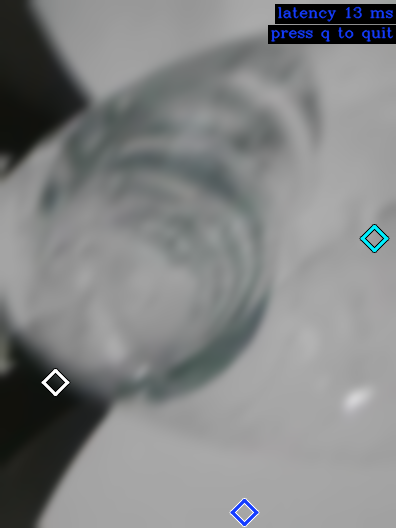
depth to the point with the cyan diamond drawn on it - 33.9 cm
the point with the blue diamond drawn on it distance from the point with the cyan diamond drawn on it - 26.9 cm
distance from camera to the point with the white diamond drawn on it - 9.5 cm
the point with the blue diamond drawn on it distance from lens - 36.9 cm
